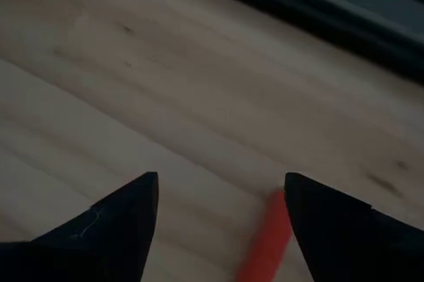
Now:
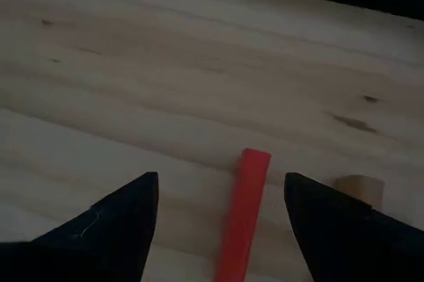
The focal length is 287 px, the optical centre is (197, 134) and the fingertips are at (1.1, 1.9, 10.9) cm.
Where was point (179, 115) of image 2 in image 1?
[224, 137]
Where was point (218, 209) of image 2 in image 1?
[247, 228]
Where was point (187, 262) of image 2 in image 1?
[208, 269]
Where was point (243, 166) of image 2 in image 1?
[274, 195]
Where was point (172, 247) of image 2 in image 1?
[197, 253]
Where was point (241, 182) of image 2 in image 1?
[272, 211]
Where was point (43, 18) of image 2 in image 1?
[125, 24]
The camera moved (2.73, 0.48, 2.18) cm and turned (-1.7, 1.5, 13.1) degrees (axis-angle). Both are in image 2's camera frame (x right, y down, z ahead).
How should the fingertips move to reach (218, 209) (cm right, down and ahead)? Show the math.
Match in image 1: (247, 228)
Lens distortion: small
Corrected for the turn = (247, 228) rotated by (1.7, -1.5, -13.1) degrees = (258, 206)
Shift in x = 258 - 218 = 40 px
Pixels from centre = 258 - 197 = 61 px
Depth = (focal length × move right - pixels from centre × move ahead) / shift = (287 × 2.73 - 61 × 2.18) / 40 = (783.51 - 132.98) / 40 = 650.53 / 40 = 16.3 cm
Right of the camera = (x - centre x) × depth / focal length = (218 - 197) × 16.3 / 287 = 1.2 cm
Down from the camera = (y - centre y) × depth / focal length = (209 - 134) × 16.3 / 287 = 4.3 cm
From the fingertips = (right, down, depth) - fingertips = (1.2, 4.3, 16.3) - (1.1, 1.9, 10.9) = (0.1, 2.4, 5.4) cm
Between the fingers? no
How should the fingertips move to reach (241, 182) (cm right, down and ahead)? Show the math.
Match in image 1: (272, 211)
Lens distortion: small
Corrected for the turn = (272, 211) rotated by (1.7, -1.5, -13.1) degrees = (278, 184)
Shift in x = 278 - 241 = 37 px
Pixels from centre = 278 - 197 = 81 px
Depth = (focal length × move right - pixels from centre × move ahead) / shift = (287 × 2.73 - 81 × 2.18) / 37 = (783.51 - 176.58) / 37 = 606.93 / 37 = 16.4 cm
Right of the camera = (x - centre x) × depth / focal length = (241 - 197) × 16.4 / 287 = 2.5 cm
Down from the camera = (y - centre y) × depth / focal length = (182 - 134) × 16.4 / 287 = 2.7 cm
From the fingertips = (right, down, depth) - fingertips = (2.5, 2.7, 16.4) - (1.1, 1.9, 10.9) = (1.4, 0.8, 5.5) cm
Between the fingers? no
